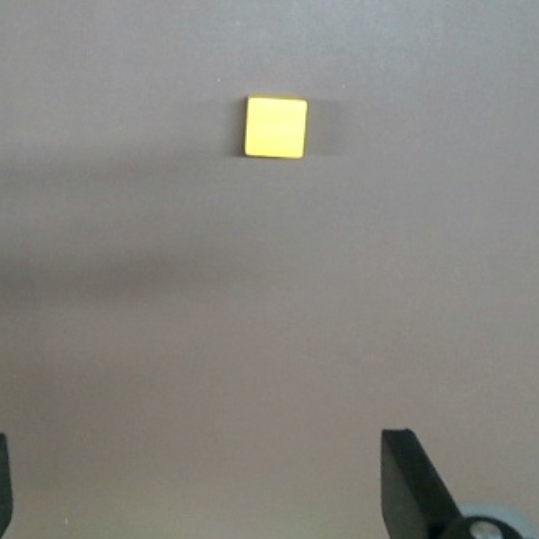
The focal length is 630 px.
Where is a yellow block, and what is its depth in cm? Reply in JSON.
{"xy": [275, 131], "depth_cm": 55.2}
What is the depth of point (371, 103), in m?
0.585
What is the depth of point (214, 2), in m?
0.565
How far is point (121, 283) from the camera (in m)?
0.624
